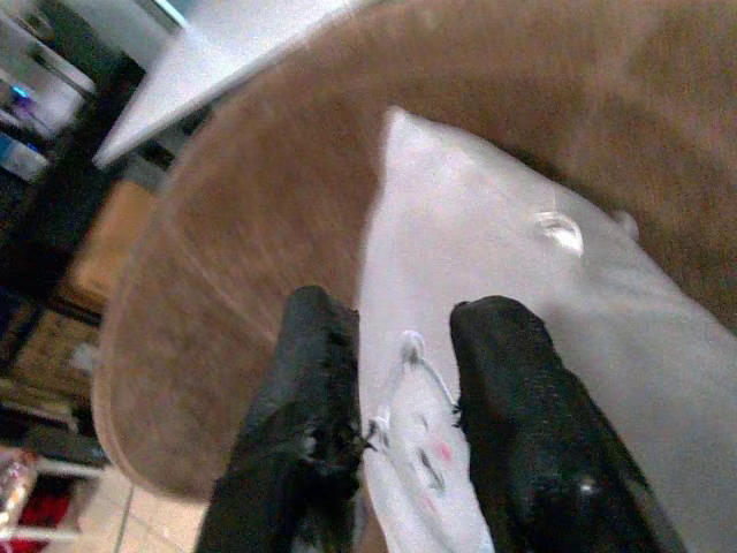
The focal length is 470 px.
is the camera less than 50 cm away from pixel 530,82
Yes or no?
yes

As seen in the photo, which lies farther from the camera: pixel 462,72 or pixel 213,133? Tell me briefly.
I'd go with pixel 213,133.

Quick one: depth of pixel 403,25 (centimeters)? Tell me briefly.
Looks like 33.9 cm.

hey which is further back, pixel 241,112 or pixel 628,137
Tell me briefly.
That's pixel 241,112.

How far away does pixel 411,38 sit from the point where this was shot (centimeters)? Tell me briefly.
Looks like 32.8 cm.

